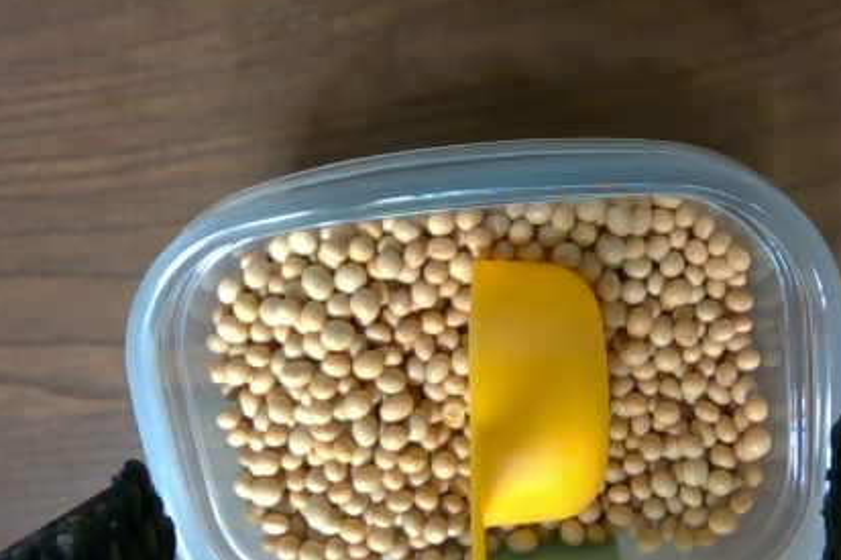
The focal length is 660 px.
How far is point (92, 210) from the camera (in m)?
0.22
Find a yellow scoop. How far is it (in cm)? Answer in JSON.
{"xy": [536, 355], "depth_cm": 14.9}
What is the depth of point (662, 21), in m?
0.19
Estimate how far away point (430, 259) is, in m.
0.16
